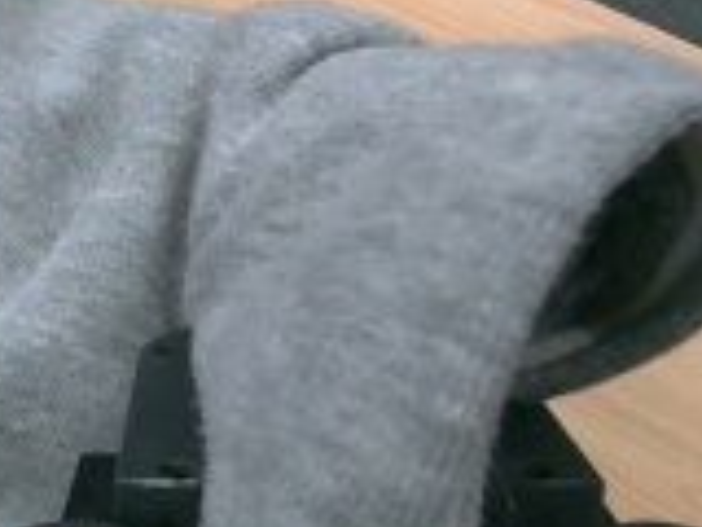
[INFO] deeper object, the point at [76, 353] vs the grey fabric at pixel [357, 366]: point at [76, 353]
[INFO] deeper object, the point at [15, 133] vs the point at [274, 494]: point at [15, 133]
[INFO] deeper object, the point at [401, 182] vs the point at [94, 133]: point at [94, 133]
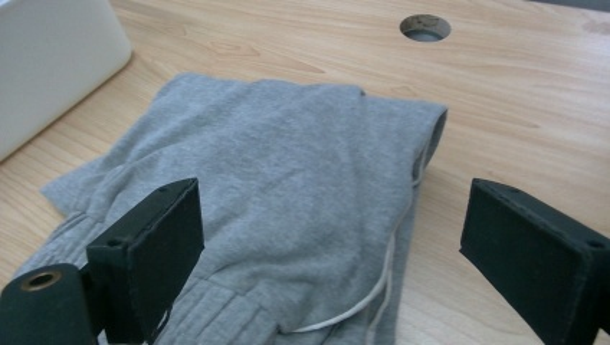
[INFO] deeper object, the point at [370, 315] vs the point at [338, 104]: point at [338, 104]
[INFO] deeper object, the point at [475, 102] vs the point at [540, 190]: point at [475, 102]
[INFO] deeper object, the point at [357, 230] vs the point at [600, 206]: point at [600, 206]
